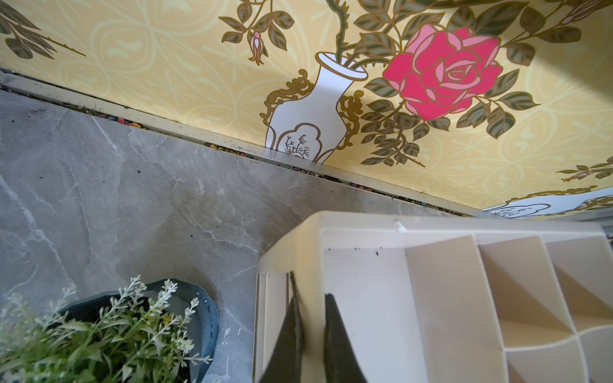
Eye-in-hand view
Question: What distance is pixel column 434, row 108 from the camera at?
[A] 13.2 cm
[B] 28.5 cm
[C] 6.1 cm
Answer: B

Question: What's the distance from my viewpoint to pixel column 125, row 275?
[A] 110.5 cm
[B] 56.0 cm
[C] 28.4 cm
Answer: C

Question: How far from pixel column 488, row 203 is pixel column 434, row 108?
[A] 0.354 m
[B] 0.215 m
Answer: A

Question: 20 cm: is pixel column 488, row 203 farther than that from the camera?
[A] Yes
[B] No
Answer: A

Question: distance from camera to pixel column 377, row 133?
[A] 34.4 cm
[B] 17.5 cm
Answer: A

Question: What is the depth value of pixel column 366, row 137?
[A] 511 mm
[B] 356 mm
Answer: B

